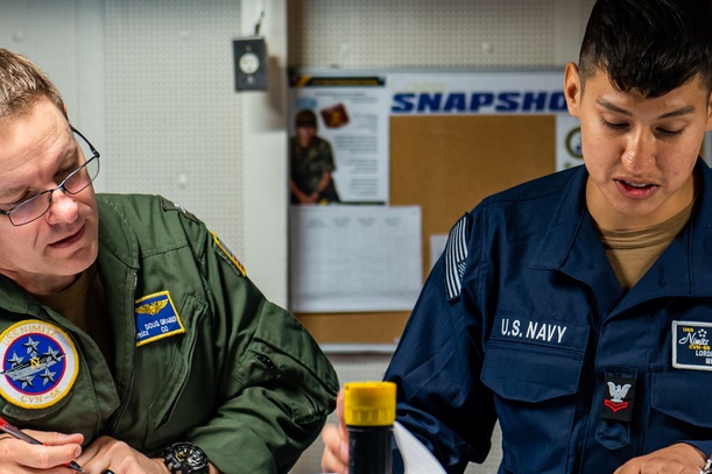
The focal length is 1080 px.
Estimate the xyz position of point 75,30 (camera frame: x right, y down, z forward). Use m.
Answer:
(-0.93, -0.68, 3.55)

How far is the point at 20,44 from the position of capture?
3.57 metres

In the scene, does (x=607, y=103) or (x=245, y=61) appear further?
(x=245, y=61)

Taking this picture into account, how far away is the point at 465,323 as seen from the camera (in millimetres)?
1994

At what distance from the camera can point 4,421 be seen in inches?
73.7

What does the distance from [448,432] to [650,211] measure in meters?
0.53

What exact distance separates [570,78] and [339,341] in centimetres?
177

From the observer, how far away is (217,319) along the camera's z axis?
219 centimetres

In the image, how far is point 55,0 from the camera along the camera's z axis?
11.7ft

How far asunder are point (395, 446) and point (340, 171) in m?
2.19

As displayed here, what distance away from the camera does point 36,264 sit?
195 centimetres

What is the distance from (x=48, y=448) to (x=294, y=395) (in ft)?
1.94

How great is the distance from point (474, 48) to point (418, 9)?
22cm

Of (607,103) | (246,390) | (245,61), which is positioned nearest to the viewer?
(607,103)

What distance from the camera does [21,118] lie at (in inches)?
75.8

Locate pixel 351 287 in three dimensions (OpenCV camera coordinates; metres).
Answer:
(-0.02, 0.17, 3.56)

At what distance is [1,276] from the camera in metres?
2.00

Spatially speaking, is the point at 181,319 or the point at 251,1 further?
the point at 251,1

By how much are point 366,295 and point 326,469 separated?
190 centimetres

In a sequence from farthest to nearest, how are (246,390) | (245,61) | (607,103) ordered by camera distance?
(245,61), (246,390), (607,103)

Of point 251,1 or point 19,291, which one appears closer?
point 19,291

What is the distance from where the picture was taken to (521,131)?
11.6 ft

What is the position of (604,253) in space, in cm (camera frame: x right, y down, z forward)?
(44, 3, 193)
